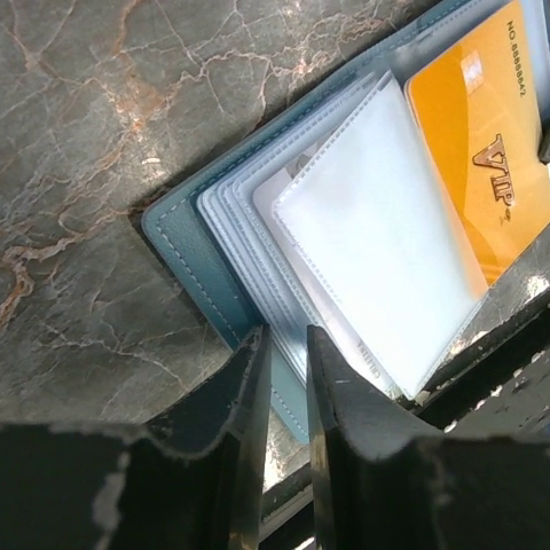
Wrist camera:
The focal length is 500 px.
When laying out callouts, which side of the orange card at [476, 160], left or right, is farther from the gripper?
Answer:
right
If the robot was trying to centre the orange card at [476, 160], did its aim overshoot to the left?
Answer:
yes
